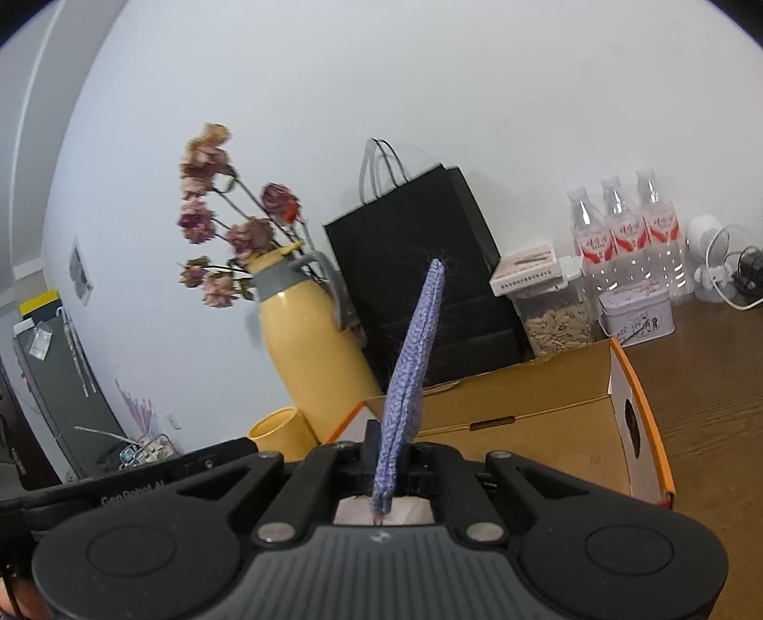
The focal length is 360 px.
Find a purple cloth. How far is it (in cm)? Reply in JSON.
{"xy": [401, 422], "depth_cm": 10.2}
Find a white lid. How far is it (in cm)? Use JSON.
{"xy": [647, 294], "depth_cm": 37.9}
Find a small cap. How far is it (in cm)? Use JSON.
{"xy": [576, 194], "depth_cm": 45.0}
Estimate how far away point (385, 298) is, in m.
0.59
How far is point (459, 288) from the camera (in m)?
0.52
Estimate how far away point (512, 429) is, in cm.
38.0
